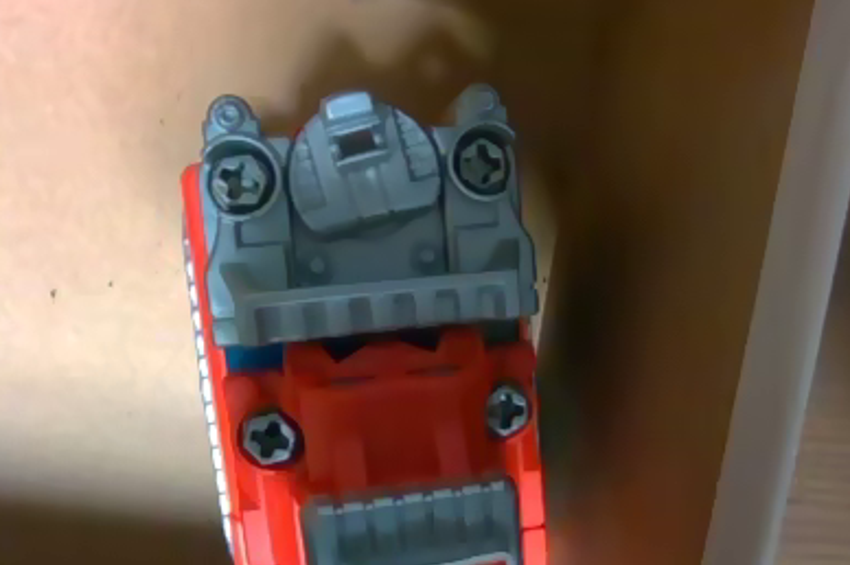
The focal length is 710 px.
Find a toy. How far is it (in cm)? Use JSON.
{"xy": [360, 246], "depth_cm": 12.0}
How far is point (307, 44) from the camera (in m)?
0.17
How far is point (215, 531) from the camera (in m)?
0.18
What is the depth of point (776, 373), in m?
0.09
